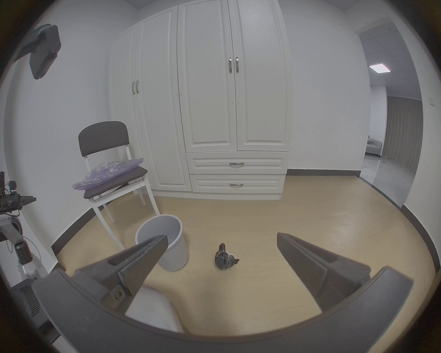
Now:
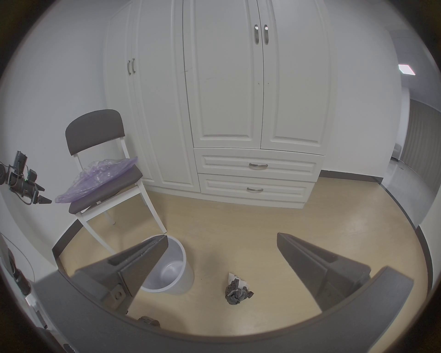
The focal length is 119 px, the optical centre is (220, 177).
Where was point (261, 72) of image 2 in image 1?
[233, 94]
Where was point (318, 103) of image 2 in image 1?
[278, 112]
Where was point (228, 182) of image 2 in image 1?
[214, 180]
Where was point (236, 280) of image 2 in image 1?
[223, 244]
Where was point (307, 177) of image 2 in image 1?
[277, 171]
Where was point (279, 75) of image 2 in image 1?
[247, 95]
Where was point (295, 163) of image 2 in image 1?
[265, 160]
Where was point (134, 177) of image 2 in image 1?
[140, 172]
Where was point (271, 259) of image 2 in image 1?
[254, 237]
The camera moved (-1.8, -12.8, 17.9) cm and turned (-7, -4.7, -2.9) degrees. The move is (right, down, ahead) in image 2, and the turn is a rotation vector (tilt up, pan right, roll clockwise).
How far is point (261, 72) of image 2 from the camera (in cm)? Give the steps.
Same point in image 1: (233, 94)
Lens distortion: too large to triangulate
Depth ~ 43.1 cm
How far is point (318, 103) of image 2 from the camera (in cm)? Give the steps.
Same point in image 1: (278, 112)
Lens distortion: too large to triangulate
Depth ~ 43.0 cm
